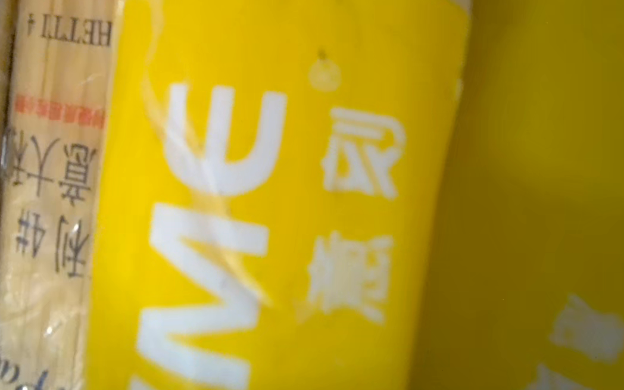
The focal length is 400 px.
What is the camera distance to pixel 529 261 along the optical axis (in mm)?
85

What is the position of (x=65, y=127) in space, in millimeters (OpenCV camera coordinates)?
(-61, -15, 89)

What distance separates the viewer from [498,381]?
0.09m

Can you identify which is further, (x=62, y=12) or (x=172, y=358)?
(x=62, y=12)

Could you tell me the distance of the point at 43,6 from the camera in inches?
3.46

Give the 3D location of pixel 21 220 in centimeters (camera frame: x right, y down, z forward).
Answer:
(-7.6, 0.7, 9.4)

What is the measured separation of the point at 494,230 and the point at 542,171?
1.3 centimetres

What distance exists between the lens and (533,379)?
8.7 centimetres

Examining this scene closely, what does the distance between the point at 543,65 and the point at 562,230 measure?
2.8 centimetres

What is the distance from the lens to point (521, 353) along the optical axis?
3.42 inches

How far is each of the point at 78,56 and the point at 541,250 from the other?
106mm

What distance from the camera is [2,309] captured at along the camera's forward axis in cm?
9.9

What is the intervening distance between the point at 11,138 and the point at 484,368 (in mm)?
121

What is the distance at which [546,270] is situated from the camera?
85 millimetres

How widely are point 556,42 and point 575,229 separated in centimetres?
3.2

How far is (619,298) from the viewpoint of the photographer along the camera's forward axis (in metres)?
0.08

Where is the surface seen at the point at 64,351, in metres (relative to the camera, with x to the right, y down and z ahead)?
(-0.063, 0.037, 0.096)

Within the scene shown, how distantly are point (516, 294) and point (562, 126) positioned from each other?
0.03m

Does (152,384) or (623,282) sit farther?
(623,282)

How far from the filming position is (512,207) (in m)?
0.09
